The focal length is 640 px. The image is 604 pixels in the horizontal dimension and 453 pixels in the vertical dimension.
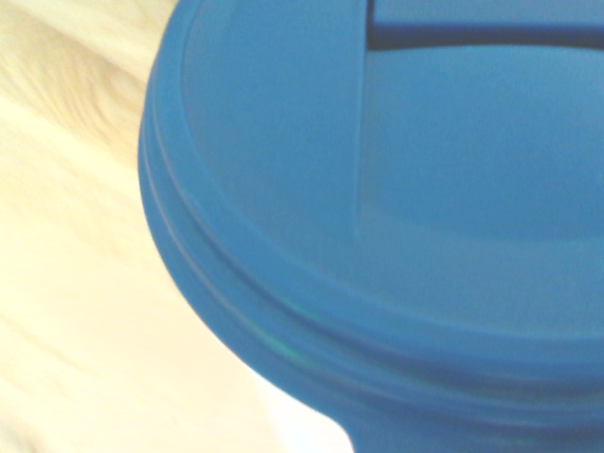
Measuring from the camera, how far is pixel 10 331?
359 mm

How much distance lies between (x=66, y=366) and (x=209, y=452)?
92mm

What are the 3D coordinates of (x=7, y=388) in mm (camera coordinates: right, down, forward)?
(-159, 88, 353)

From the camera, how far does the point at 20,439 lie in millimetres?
348

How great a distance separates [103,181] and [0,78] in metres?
0.091

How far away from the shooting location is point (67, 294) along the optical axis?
1.196 feet

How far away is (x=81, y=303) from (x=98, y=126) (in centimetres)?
10.6

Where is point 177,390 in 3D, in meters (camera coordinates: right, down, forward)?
(-0.068, 0.090, 0.354)

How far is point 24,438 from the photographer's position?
0.348m

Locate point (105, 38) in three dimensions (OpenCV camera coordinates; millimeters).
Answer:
(-121, -116, 402)

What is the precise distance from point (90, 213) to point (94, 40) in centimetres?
11.0

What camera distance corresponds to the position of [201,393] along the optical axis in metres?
0.354

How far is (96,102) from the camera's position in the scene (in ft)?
1.289

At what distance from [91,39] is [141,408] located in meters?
0.224

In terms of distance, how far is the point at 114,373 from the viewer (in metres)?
0.355

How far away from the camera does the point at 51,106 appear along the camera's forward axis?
1.285 ft

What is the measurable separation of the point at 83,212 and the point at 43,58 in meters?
0.101

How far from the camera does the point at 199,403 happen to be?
1.158 ft
